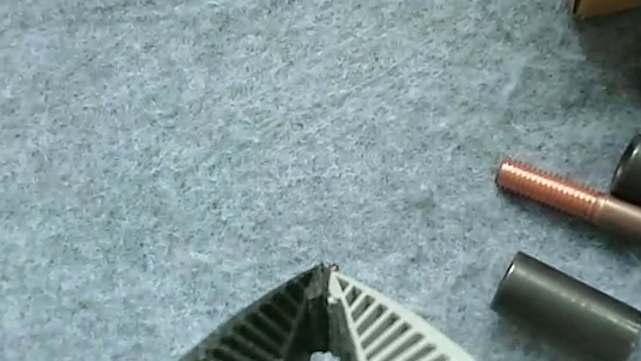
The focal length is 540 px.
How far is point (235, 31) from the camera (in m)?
0.197
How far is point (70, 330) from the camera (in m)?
0.184
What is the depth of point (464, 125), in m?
0.170
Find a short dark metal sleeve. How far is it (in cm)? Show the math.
Pixel: (536, 294)
Edge pixels: (556, 337), (583, 283)
Size in the image = sqrt((583 - 556)^2 + (337 - 283)^2) = 60 px
Physical size ≈ 1.6 cm
Depth = focal length * physical size / size in the image = 540 * 1.6 / 60 = 14.4 cm
